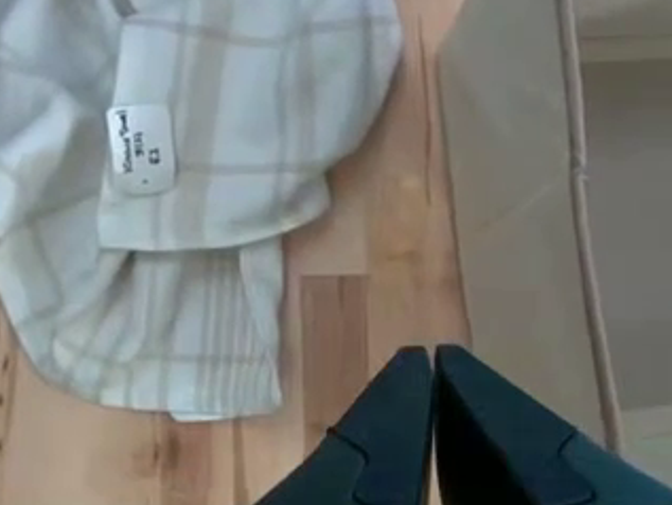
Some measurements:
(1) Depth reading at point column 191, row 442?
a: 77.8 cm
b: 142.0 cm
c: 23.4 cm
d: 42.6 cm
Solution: d
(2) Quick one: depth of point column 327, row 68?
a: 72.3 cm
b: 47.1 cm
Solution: b
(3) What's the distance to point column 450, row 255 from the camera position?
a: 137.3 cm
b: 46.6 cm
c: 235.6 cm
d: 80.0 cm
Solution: b
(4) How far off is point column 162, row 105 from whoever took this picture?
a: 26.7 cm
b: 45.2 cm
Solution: b
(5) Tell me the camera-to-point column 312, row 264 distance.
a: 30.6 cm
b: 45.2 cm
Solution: b
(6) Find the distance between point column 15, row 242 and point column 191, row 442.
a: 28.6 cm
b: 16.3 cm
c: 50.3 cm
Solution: b
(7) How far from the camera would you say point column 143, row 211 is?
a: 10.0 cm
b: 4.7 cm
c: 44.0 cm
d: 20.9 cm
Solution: c
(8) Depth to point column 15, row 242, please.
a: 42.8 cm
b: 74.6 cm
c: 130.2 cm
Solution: a
